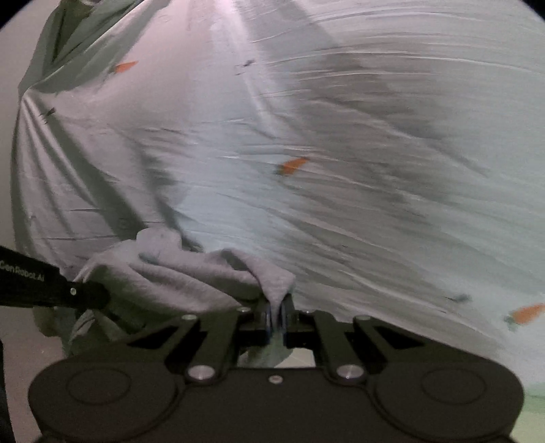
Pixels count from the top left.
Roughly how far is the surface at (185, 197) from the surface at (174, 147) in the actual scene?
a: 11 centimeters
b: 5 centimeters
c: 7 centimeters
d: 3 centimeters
a: 11 centimeters

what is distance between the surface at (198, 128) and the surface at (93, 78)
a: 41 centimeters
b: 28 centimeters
b: 28 centimeters

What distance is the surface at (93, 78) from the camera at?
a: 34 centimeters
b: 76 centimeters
a: 34 centimeters

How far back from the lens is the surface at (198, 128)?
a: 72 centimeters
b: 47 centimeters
b: 47 centimeters

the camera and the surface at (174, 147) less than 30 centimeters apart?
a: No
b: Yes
a: No

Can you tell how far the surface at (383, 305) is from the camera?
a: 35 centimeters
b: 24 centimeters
a: 35 centimeters

